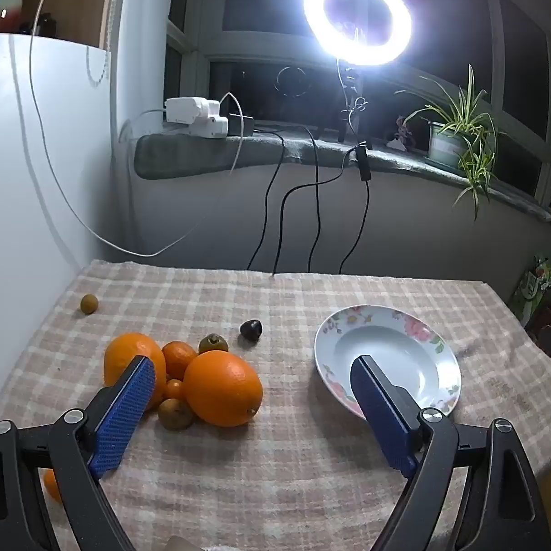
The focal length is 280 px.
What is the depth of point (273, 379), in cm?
28.0
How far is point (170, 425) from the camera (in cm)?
21.5
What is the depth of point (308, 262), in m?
0.594
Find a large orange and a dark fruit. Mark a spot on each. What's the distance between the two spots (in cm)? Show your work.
Large orange: pixel (221, 387), depth ~ 20.8 cm
Dark fruit: pixel (211, 342), depth ~ 28.5 cm
Offset in the image plane ~ 2.8 cm
Depth offset = 28.5 - 20.8 = 7.7 cm
Straight-line distance = sqrt(offset in the image plane**2 + depth offset**2) = sqrt(2.8**2 + 7.7**2) = 8.2 cm
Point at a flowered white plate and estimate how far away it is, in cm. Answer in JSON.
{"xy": [415, 358], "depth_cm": 29.0}
